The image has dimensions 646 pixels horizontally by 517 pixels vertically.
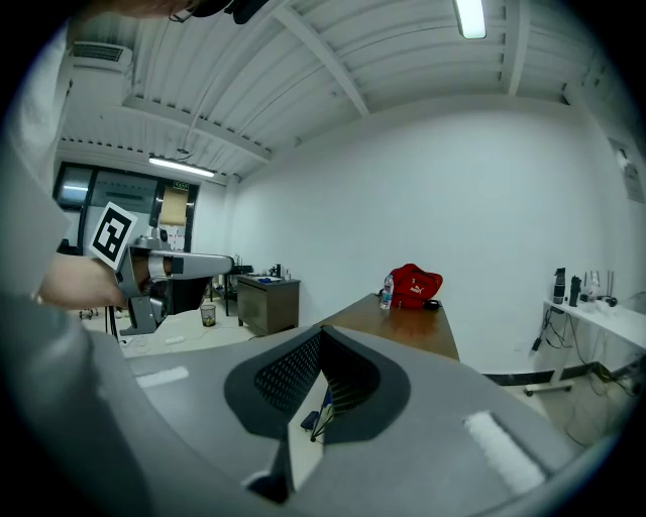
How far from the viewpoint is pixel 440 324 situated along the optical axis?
612 mm

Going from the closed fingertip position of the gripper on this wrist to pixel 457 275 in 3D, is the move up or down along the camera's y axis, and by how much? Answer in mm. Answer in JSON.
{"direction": "down", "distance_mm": 97}

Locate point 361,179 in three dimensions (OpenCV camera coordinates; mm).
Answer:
(382, -755, 1405)

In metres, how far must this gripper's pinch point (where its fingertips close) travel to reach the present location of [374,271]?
1.290

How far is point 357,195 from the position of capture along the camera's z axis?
4.679ft

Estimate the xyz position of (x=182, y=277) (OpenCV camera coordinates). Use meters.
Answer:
(-0.161, 0.025, 0.136)

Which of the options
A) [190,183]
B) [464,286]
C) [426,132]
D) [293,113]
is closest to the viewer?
[464,286]

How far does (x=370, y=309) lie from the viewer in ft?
2.978

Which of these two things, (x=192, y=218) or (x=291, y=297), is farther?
(x=192, y=218)

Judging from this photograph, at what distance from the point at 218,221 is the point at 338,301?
3443mm

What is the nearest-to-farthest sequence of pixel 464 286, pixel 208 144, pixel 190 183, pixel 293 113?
pixel 464 286 < pixel 293 113 < pixel 208 144 < pixel 190 183

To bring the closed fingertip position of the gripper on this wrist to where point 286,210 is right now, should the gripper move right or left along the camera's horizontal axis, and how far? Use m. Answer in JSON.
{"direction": "left", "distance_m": 0.510}

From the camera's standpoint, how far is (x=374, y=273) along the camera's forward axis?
4.276 ft

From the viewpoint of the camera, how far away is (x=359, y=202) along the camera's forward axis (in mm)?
1412

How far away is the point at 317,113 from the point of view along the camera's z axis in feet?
5.100

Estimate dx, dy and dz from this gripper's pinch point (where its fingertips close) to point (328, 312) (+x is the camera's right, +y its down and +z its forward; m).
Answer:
(0.062, 0.563, 1.469)

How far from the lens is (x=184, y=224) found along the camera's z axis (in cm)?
277.9

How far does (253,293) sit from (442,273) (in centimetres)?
185.0

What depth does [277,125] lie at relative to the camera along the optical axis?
1782 millimetres

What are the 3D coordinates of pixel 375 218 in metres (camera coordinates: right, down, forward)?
(0.473, -0.329, 1.315)

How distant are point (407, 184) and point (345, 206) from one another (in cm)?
61.8

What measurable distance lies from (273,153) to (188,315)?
3.124m

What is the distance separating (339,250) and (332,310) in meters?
0.629

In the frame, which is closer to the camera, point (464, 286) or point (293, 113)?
point (464, 286)

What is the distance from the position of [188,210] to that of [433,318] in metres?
4.545

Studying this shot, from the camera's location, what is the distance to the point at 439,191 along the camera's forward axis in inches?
39.34

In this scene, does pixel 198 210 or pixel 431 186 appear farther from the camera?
pixel 198 210
